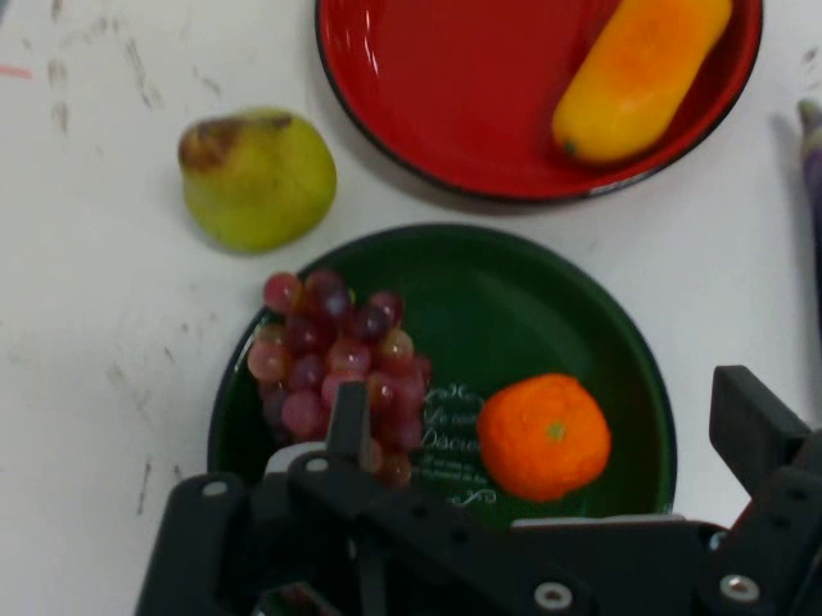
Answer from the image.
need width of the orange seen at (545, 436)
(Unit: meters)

0.061 meters or so.

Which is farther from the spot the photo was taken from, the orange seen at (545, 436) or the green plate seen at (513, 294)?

The green plate is further.

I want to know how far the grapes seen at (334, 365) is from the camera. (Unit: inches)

Close to 14.0 inches.

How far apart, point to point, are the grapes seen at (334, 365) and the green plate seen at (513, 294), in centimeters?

Approximately 10.9 centimeters.

